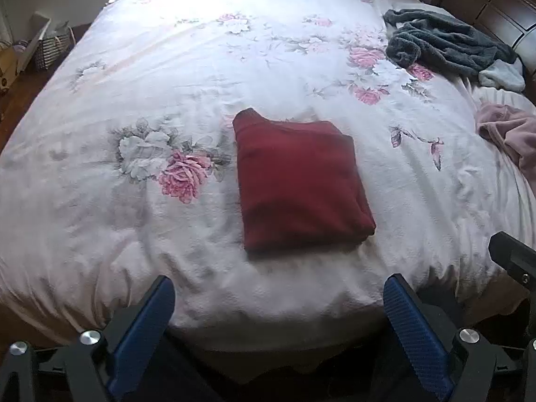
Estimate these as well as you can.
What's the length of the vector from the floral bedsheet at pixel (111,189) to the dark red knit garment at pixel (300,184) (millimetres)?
~372 millimeters.
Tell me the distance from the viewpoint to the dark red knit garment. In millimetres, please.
~513 millimeters.
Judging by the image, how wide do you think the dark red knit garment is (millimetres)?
~235 millimeters.
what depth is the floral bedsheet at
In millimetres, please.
~497 millimeters.
